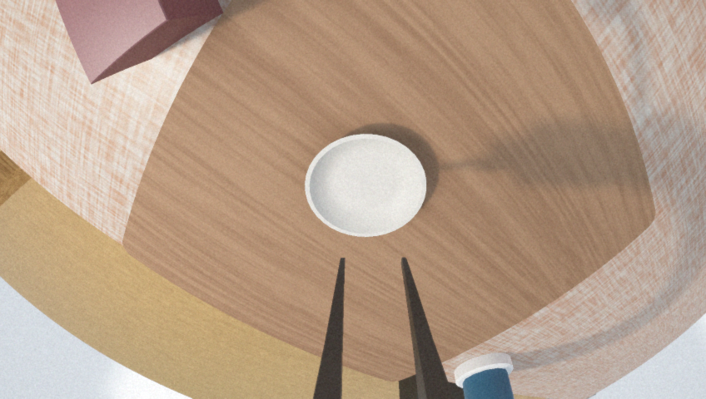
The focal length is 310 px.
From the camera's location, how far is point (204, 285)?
295 mm

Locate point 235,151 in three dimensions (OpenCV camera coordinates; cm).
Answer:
(-8.3, -3.4, 20.6)

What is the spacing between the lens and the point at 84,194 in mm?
233

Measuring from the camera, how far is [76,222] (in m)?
1.431

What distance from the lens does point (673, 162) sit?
0.191 m

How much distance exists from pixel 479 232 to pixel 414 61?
0.148 meters

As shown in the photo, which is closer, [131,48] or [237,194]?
[131,48]

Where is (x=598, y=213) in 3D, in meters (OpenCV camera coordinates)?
(0.230, 0.013, 0.228)

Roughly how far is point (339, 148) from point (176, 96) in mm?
119

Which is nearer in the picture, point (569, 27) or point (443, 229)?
point (569, 27)

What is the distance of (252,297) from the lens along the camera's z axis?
300mm

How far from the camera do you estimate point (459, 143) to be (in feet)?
0.651

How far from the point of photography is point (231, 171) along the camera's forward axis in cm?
21.6

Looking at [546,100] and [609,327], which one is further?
[609,327]

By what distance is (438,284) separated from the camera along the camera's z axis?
280 millimetres

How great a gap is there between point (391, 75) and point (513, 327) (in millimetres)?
334

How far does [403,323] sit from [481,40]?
283 millimetres
